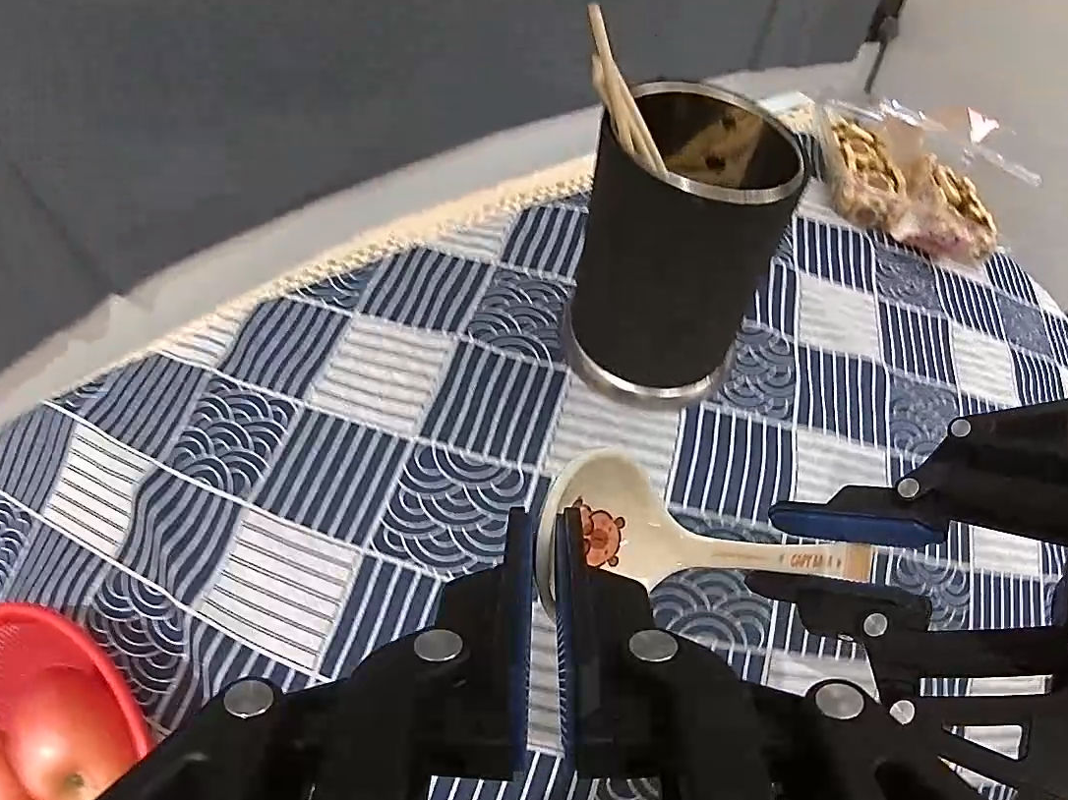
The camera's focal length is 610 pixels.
The black metal-lined cup at (679, 254) is roughly 9.4 cm across.
The distance from the camera to the black metal-lined cup at (679, 254) comes out to 27.4 cm.
